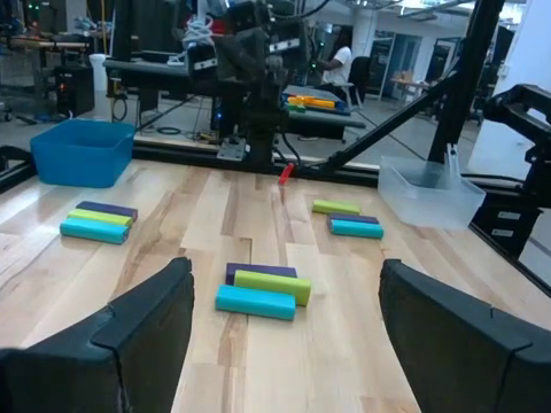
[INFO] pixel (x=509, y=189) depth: 82.7 cm
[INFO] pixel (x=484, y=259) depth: 53.0 cm
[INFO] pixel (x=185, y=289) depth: 9.1 cm
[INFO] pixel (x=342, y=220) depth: 55.3 cm
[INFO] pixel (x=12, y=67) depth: 399.5 cm
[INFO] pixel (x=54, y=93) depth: 414.1 cm
